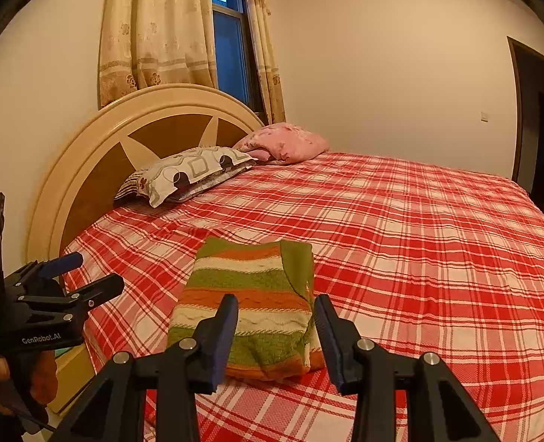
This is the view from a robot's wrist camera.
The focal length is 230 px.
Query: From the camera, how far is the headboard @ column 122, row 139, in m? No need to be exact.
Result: From where the picture was taken, the headboard @ column 122, row 139 is about 0.85m away.
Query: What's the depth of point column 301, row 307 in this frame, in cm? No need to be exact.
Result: From where the picture was taken, point column 301, row 307 is about 28cm away.
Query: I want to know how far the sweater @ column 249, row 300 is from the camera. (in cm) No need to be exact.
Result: The depth of the sweater @ column 249, row 300 is 31cm.
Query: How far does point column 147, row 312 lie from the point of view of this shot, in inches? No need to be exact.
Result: Point column 147, row 312 lies at roughly 14in from the camera.
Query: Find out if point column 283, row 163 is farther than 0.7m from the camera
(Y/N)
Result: Y
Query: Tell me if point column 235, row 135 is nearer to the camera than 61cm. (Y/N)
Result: N
